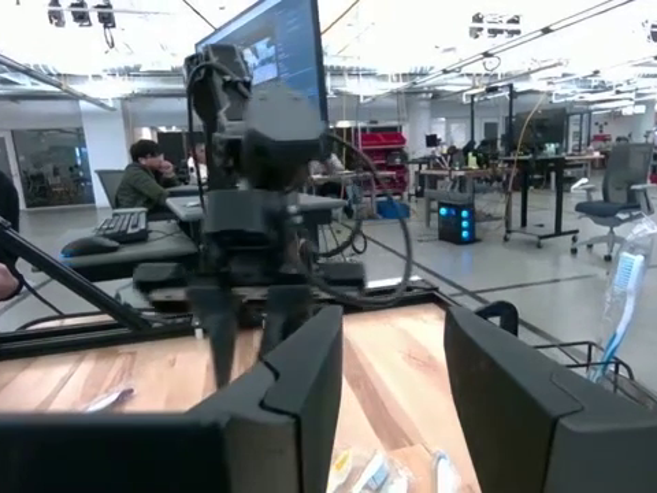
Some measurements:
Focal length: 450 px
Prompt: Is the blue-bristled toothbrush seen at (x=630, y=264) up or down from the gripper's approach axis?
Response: down

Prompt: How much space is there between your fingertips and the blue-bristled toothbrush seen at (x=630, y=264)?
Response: 12.2 inches

